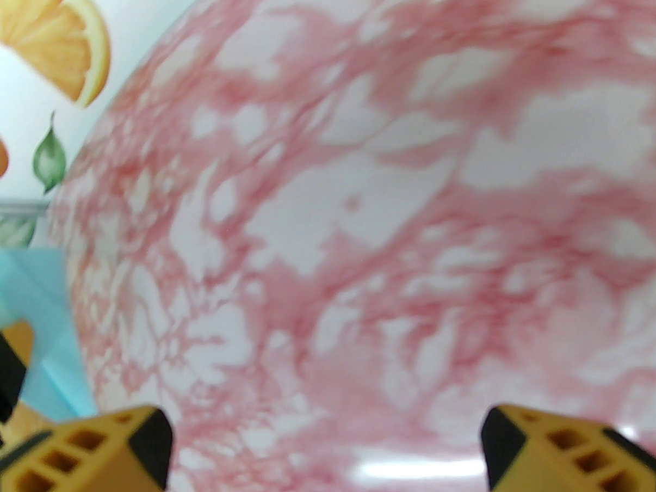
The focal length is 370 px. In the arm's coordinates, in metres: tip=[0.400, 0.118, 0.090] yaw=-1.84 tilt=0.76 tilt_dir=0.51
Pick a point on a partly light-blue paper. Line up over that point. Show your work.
Partly light-blue paper: at (56, 389)
Spot straight below the gripper: (438, 369)
Gap right in the image ≈ -0.259 m
Gap up in the image ≈ -0.049 m
Image right, in the arm's axes = (cos(yaw), sin(yaw)) = (cos(-1.84), sin(-1.84)) = (-0.266, -0.964)
Image up, in the arm's axes = (-sin(yaw), cos(yaw)) = (0.964, -0.266)
Move = gap right × image right + gap up × image up = -0.259 × (-0.266, -0.964) + (-0.049) × (0.964, -0.266) = (0.022, 0.263) m
Goal = tip + move = (0.400, 0.118) + (0.022, 0.263) = (0.422, 0.381) m
Distance to move = √(0.022² + 0.263²) = 0.264 m
Lined up already (within 0.02 m)? 0.264 ≥ 0.02, so no
